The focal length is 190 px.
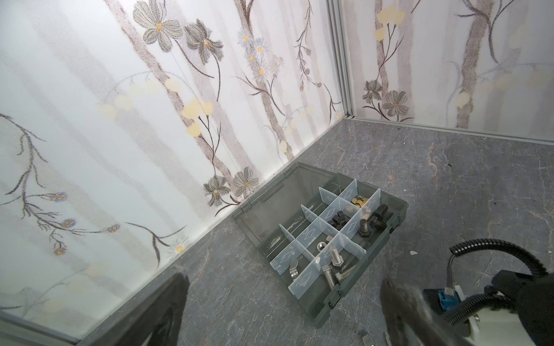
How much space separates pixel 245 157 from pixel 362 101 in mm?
588

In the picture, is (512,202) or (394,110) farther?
(394,110)

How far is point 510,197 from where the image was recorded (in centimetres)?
40.2

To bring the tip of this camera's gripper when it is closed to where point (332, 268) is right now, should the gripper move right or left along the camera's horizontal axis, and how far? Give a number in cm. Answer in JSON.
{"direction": "right", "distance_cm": 10.4}

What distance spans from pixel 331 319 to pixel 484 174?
1.558ft

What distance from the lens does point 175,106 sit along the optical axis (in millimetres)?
528

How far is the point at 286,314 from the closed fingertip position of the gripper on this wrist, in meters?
0.36

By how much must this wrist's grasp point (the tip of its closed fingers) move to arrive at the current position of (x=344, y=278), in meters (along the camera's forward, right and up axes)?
(0.281, 0.119, -0.146)

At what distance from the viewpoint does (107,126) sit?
0.45 meters

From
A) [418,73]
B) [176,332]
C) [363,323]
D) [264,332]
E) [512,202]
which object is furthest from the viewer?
[418,73]

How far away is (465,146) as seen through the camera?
1.774ft

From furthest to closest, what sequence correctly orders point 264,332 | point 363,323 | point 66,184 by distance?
point 66,184, point 264,332, point 363,323

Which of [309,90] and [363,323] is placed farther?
[309,90]

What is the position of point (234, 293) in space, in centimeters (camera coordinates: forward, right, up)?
(44.5, -11.3, -26.6)

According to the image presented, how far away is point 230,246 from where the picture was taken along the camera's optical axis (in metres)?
0.55

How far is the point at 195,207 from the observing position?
0.63 meters

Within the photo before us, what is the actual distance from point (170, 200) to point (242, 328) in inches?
15.18

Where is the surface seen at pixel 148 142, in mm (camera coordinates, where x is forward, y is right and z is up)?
(510, -358, 69)

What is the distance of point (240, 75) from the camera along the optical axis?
61.8cm

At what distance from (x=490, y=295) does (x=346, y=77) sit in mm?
837

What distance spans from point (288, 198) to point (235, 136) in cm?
26.5

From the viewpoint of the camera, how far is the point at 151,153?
0.52 meters

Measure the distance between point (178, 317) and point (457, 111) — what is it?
2.870 feet

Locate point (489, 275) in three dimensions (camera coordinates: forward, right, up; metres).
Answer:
(0.321, 0.344, -0.165)

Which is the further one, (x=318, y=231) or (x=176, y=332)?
(x=318, y=231)

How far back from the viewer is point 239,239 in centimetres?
56.1

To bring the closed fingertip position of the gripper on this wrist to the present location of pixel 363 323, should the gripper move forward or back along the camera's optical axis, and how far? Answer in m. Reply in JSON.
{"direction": "forward", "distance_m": 0.238}
